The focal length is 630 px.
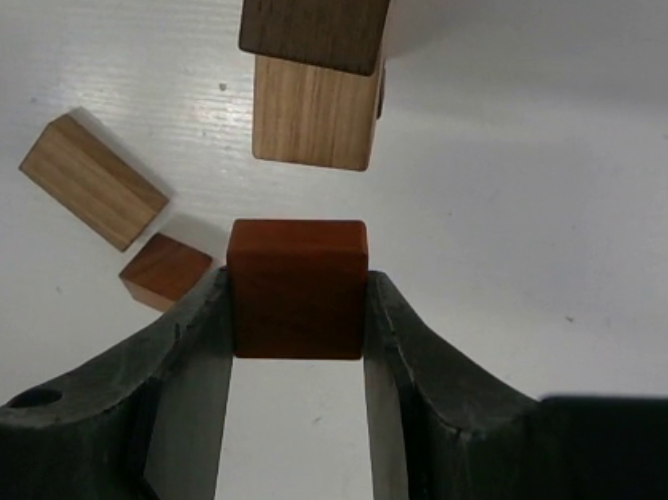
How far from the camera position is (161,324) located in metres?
0.109

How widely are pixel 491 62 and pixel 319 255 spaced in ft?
0.473

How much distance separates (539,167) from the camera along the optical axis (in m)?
0.257

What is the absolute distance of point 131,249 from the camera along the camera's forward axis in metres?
0.301

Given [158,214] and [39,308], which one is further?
[39,308]

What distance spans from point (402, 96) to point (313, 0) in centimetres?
13.2

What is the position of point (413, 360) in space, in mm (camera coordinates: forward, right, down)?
(92, 12, 16)

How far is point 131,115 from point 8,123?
0.060m

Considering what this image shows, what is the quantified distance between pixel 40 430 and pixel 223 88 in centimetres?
22.4

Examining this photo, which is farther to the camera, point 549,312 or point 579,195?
point 549,312

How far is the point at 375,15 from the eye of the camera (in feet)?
0.402

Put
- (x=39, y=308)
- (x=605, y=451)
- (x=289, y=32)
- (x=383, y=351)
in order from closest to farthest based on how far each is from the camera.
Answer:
(x=605, y=451)
(x=383, y=351)
(x=289, y=32)
(x=39, y=308)

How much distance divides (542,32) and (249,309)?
0.165 metres

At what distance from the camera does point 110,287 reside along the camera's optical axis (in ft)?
1.026

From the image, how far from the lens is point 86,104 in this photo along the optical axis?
0.268 m

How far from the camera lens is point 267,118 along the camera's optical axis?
0.492 ft

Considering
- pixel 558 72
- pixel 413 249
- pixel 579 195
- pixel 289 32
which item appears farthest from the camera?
pixel 413 249

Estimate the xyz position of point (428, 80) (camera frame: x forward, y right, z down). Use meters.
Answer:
(0.246, 0.037, -0.068)

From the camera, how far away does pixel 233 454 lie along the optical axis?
355mm

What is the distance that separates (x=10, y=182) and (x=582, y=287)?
0.268m

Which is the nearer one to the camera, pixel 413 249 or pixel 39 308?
pixel 413 249

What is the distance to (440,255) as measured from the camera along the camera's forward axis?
0.922 feet

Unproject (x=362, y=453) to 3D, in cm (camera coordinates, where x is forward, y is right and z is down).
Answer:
(34.2, 1.5, 10.8)
